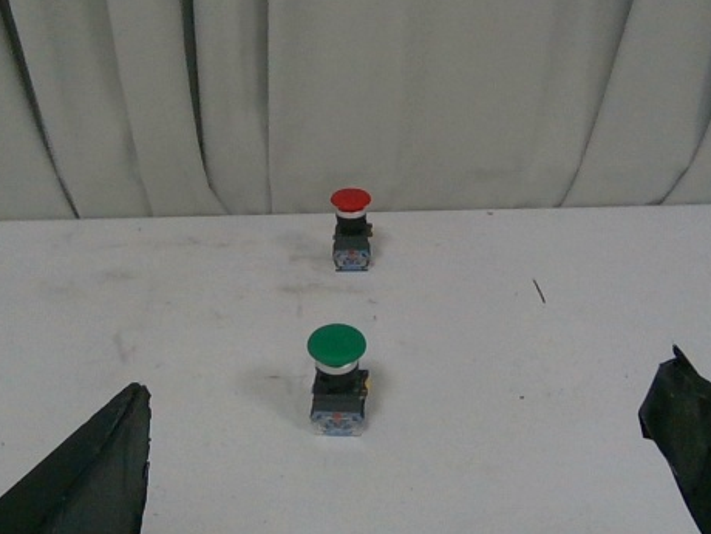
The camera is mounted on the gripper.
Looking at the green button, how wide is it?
About 36 mm.
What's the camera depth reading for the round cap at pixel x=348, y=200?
About 576 mm.
